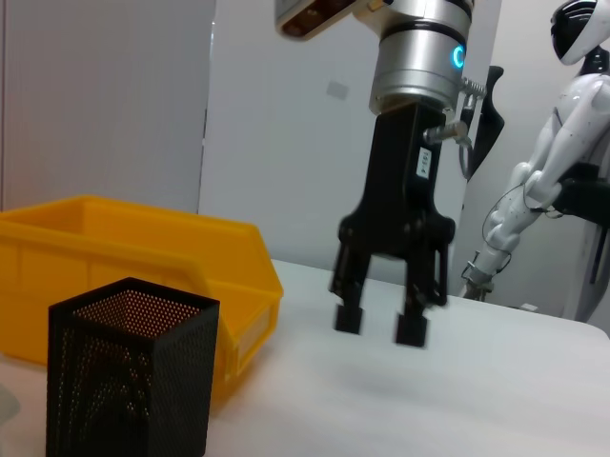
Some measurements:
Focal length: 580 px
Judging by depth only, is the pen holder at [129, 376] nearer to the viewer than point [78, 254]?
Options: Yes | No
Yes
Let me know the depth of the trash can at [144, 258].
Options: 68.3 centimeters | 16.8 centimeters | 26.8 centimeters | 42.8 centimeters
42.8 centimeters
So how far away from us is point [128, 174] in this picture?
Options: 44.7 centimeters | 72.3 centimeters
72.3 centimeters
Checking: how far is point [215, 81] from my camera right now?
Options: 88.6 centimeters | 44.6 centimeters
88.6 centimeters
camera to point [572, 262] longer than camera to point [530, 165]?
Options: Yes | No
Yes
